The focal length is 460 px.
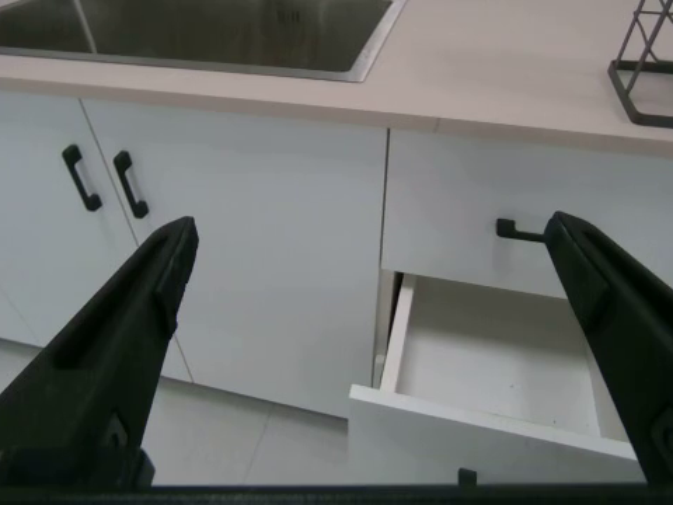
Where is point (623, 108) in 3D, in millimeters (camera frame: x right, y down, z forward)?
(299, -150, 478)

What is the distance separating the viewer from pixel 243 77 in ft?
1.800

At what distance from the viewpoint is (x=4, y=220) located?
2.505 ft

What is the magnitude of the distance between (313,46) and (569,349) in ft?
2.306

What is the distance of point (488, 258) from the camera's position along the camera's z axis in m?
0.583

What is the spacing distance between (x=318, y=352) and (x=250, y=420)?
32.9 centimetres

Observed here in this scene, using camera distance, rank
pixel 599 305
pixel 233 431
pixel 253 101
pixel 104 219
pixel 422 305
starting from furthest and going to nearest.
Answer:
1. pixel 233 431
2. pixel 422 305
3. pixel 104 219
4. pixel 253 101
5. pixel 599 305

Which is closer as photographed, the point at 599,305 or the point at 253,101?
the point at 599,305

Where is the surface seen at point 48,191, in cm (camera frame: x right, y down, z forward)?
(-43.0, -9.1, 69.3)

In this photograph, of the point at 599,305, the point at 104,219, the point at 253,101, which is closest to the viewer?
the point at 599,305

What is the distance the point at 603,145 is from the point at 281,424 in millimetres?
820

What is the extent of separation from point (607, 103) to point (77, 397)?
566mm

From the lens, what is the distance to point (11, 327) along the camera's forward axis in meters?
0.985

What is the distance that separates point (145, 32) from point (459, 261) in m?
0.788

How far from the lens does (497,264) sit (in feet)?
1.926

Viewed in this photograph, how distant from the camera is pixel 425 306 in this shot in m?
0.806

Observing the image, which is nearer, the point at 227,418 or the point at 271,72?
the point at 271,72

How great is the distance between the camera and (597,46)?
2.078 feet

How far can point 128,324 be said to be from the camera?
3.51 inches

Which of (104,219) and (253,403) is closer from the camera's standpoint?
(104,219)

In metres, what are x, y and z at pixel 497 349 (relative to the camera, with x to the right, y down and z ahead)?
(0.261, 0.159, 0.745)

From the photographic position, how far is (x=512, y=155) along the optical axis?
1.601 ft

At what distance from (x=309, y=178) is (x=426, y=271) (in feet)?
0.657
